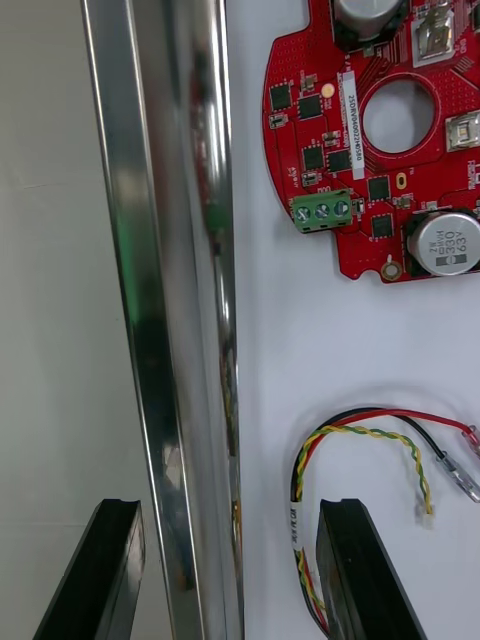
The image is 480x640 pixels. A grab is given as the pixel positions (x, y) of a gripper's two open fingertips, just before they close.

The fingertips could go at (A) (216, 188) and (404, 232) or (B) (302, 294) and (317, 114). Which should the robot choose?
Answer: B

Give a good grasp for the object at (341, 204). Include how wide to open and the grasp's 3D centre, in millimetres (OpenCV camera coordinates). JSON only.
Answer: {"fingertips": [[322, 152], [324, 266]], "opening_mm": 32, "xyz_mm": [27, -31, 114]}

